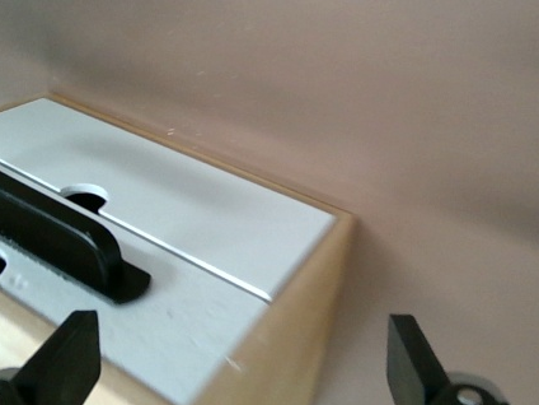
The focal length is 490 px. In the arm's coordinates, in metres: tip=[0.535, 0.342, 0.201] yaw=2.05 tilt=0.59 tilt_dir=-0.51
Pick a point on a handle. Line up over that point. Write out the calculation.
Handle: pixel (38, 224)
Going straight down, the gripper lands at: (408, 124)
Offset right in the image ≈ -0.175 m
Offset up in the image ≈ -0.040 m
Image right, in the arm's axes = (cos(yaw), sin(yaw)) = (cos(2.05), sin(2.05)) = (-0.461, 0.887)
Image up, in the arm's axes = (-sin(yaw), cos(yaw)) = (-0.887, -0.461)
Move = offset right × image right + offset up × image up = -0.175 × (-0.461, 0.887) + (-0.040) × (-0.887, -0.461) = (0.116, -0.137) m
Target = tip + move = (0.535, 0.342) + (0.116, -0.137) = (0.651, 0.205) m
Length of the move = √(0.116² + (-0.137)²) = 0.180 m
Lined up already (within 0.02 m)? 0.180 ≥ 0.02, so no
